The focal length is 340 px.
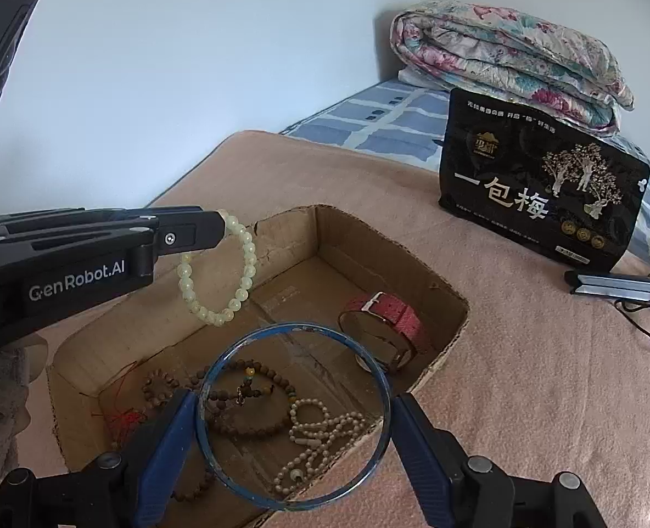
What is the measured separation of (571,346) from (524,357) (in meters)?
0.06

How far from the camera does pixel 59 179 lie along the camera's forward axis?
0.30m

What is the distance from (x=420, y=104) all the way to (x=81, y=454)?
2.947 feet

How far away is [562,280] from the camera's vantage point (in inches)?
12.10

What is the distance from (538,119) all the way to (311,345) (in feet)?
1.02

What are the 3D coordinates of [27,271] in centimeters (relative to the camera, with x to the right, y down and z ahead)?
(-6.7, -0.1, 5.4)

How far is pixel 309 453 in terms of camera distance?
0.625 feet

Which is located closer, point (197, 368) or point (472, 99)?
point (197, 368)

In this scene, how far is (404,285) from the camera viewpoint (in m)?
0.26

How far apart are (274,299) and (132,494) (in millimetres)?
233

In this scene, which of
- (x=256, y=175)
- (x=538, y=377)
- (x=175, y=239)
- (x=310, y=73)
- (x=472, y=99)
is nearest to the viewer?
(x=175, y=239)

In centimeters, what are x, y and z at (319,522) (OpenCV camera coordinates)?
(0.1, 15.6, 16.1)

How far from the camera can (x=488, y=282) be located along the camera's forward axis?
1.005 feet

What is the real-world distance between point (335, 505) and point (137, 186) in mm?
442

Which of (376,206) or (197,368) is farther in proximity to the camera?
(376,206)

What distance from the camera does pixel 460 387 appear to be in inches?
8.98

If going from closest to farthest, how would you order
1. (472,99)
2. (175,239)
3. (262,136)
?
(175,239) → (472,99) → (262,136)

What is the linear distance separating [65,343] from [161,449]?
0.18 m

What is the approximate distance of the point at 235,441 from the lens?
195 millimetres

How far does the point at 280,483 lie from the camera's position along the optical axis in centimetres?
17.6

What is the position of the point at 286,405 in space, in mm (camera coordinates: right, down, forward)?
(-25, 97, 217)

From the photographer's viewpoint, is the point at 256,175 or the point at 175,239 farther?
the point at 256,175

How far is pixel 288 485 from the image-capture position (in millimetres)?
175
